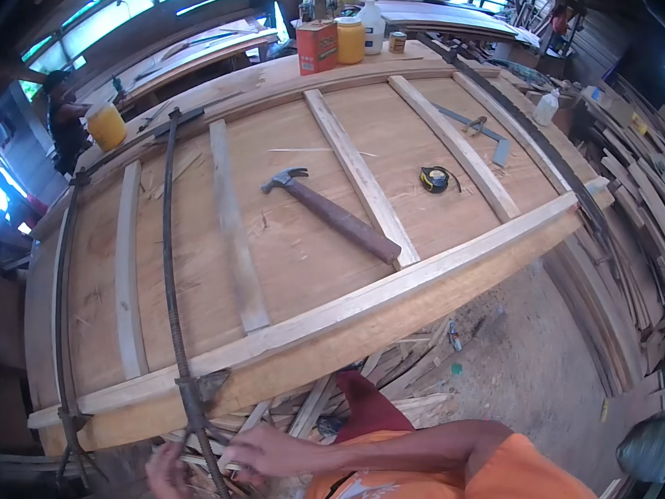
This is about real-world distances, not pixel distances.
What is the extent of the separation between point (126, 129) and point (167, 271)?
1080 mm

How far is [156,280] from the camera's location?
0.53 meters

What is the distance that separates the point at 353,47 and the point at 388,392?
1744mm

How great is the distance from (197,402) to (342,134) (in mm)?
645

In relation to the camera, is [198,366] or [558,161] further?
[558,161]

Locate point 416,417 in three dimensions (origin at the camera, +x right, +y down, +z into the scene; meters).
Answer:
(0.446, 0.908, 1.280)

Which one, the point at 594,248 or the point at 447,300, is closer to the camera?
the point at 447,300

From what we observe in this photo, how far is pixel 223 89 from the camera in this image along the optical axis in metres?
1.05

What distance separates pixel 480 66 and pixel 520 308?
150.0 centimetres

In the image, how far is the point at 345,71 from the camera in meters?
0.82

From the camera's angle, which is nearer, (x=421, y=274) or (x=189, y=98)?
(x=421, y=274)

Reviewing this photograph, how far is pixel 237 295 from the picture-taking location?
480mm

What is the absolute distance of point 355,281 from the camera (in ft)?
1.73

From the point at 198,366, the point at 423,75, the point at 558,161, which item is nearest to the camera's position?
the point at 198,366

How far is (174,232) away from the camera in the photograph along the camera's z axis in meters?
0.59

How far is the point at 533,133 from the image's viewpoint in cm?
67.4

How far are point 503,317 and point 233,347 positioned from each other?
5.540 ft

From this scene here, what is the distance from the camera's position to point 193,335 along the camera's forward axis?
19.02 inches

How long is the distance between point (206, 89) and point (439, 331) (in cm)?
179.3

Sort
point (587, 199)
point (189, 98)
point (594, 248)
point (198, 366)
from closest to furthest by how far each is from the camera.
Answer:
point (198, 366) → point (587, 199) → point (189, 98) → point (594, 248)

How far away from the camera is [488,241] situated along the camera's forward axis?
0.52 metres

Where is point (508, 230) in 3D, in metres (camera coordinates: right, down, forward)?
(0.380, -0.047, 0.524)

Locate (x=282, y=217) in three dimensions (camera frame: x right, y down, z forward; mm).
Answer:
(-108, -69, 595)
